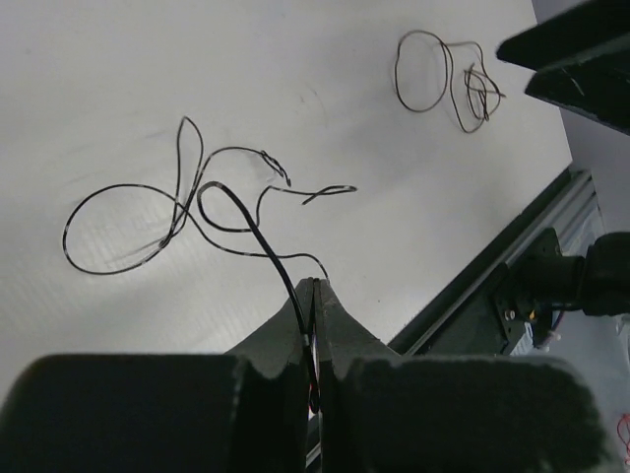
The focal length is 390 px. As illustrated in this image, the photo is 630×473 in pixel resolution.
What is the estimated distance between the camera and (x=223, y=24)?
28.0cm

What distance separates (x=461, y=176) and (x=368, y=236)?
168 mm

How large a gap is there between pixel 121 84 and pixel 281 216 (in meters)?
0.137

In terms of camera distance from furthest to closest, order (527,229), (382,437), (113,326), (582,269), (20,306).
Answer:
(527,229) → (582,269) → (113,326) → (20,306) → (382,437)

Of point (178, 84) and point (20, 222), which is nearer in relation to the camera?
point (20, 222)

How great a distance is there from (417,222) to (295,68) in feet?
0.626

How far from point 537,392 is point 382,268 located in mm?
336

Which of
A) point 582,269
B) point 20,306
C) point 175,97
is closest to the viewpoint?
point 20,306

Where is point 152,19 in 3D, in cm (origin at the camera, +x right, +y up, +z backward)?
(-10.9, 14.6, -25.0)

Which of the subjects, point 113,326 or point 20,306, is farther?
point 113,326

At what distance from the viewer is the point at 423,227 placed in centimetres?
40.4

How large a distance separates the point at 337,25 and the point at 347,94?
0.062 meters

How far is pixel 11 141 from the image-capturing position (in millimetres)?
203

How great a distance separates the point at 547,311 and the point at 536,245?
0.092 m

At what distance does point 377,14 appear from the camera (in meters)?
0.378

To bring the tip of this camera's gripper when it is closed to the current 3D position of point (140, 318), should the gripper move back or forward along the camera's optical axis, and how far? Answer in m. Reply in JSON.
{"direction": "forward", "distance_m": 0.087}

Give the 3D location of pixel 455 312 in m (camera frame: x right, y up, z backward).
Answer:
(0.153, -0.078, -0.430)

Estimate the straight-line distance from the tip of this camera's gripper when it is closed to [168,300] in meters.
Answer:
0.137

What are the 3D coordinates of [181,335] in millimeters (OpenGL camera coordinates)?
(-89, -60, -251)

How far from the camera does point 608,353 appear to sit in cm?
68.1

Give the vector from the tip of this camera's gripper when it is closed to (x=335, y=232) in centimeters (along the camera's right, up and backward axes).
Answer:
(1.6, 2.6, -18.2)

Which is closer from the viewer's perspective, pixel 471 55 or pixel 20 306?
pixel 20 306

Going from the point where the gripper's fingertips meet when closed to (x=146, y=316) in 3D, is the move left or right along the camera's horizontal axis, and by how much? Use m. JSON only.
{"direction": "left", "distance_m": 0.105}

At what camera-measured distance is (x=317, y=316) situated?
0.102 m

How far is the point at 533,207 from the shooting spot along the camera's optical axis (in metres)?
0.556

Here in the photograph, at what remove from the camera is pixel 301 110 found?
0.317 metres

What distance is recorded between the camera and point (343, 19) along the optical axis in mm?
350
